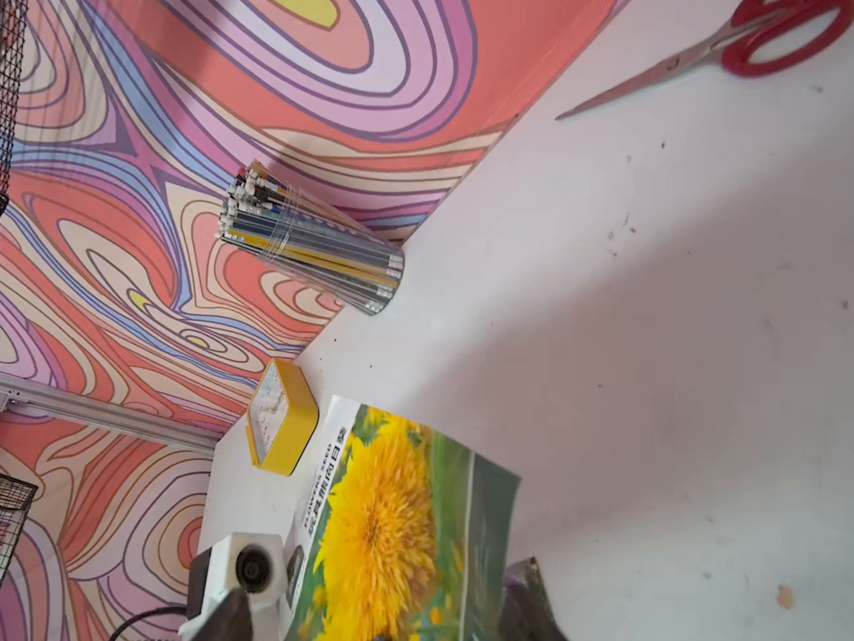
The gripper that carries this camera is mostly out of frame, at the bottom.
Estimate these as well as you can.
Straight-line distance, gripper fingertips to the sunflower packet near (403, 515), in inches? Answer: 3.1 inches.
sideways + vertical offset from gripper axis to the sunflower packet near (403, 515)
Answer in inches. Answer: Right by 0.3 inches and down by 1.6 inches.
